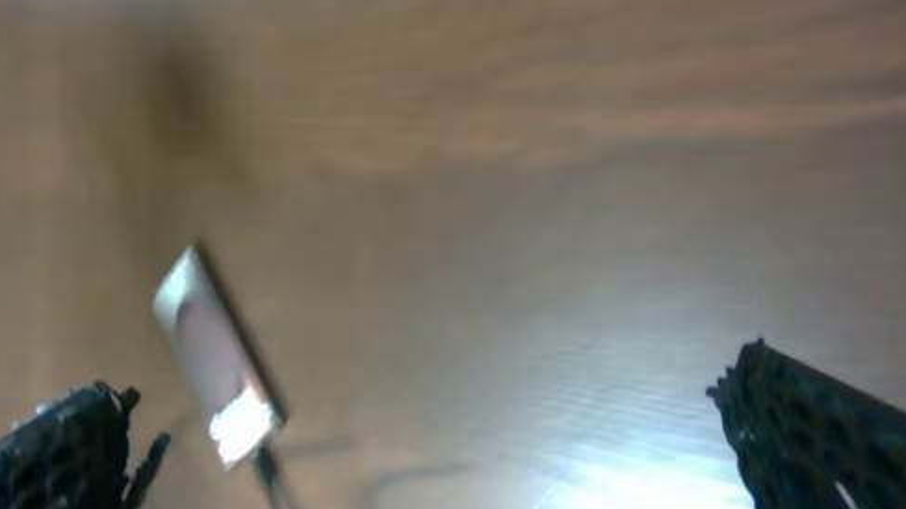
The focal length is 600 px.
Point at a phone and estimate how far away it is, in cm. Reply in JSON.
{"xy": [216, 353], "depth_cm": 47.5}
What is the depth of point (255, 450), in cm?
45.8
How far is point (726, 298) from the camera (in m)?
0.280
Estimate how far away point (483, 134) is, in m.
0.354
